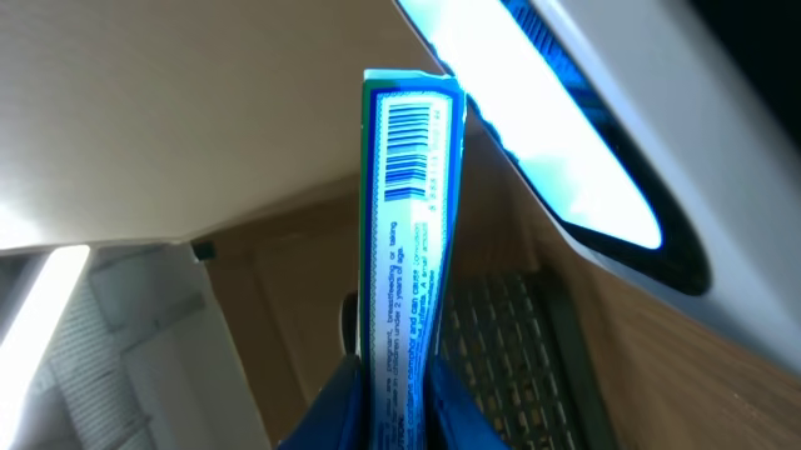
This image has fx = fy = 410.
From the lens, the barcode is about 7 centimeters away.
